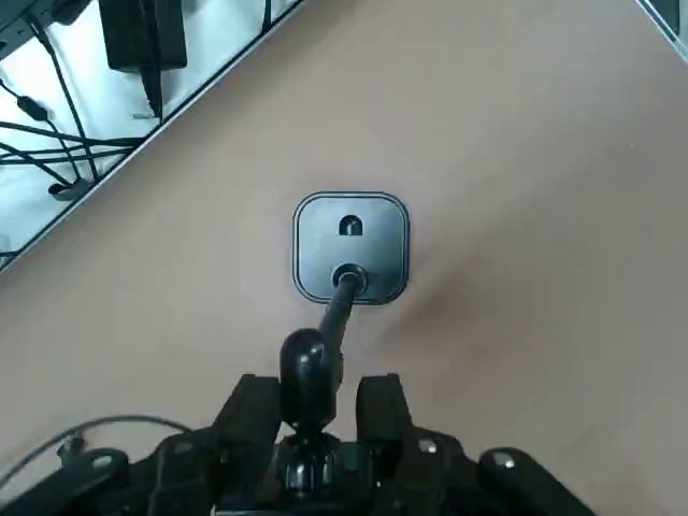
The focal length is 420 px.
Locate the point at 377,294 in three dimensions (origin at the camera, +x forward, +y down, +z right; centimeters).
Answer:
(44.9, 3.4, 3.3)

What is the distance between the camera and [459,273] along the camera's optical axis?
458 millimetres

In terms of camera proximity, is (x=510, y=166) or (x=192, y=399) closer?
(x=510, y=166)

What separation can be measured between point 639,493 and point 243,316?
0.48 meters

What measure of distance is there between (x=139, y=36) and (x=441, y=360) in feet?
1.53

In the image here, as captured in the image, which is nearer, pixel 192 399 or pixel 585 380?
pixel 585 380

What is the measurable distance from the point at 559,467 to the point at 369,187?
37.8 cm

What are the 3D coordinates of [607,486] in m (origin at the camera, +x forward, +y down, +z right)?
(0.458, 0.249, 0.290)

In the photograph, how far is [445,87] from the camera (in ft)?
1.47

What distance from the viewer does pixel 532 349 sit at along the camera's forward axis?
45.7cm

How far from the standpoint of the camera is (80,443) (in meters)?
0.49

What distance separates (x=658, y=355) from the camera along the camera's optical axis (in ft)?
1.47

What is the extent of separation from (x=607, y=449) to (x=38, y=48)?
31.20 inches

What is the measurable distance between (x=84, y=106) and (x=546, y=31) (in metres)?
0.52

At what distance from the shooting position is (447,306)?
1.512ft

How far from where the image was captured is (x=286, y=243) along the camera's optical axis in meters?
0.47

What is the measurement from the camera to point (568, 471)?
460 millimetres

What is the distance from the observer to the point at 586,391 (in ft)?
1.49

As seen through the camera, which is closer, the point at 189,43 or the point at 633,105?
the point at 633,105

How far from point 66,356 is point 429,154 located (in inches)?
19.11

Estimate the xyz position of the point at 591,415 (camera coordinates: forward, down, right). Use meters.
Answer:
(0.456, 0.169, 0.270)
